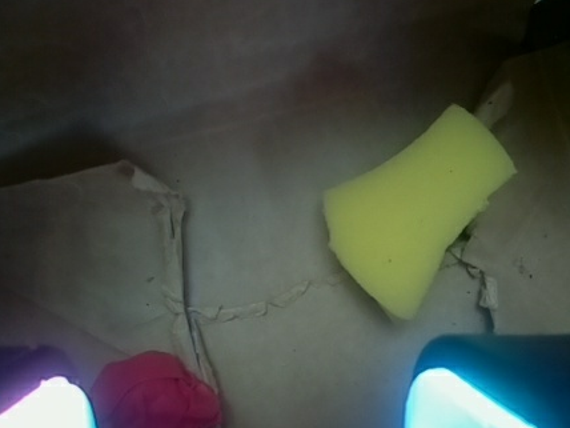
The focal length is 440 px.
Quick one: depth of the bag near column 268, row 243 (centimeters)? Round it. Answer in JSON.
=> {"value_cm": 15}
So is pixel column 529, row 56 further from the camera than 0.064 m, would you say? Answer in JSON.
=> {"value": true}
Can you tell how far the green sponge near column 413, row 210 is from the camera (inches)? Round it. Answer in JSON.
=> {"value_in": 5}
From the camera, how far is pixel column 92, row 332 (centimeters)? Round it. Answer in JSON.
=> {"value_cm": 13}
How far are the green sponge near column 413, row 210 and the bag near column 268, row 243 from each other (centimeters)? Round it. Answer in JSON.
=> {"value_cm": 5}
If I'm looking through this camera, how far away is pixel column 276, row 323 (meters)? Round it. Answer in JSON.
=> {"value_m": 0.14}
